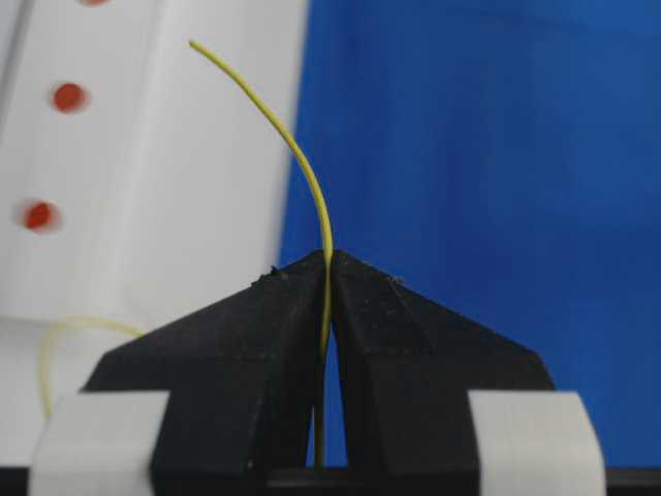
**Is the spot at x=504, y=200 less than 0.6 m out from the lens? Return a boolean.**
True

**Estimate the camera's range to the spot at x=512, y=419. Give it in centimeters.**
Roughly 6.7 cm from the viewpoint.

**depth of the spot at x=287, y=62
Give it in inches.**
Looks like 14.7 in.

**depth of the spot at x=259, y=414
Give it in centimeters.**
About 6.7 cm.

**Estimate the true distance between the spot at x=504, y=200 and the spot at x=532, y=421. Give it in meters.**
Approximately 0.321 m.

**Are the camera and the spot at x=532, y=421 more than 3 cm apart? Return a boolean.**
True

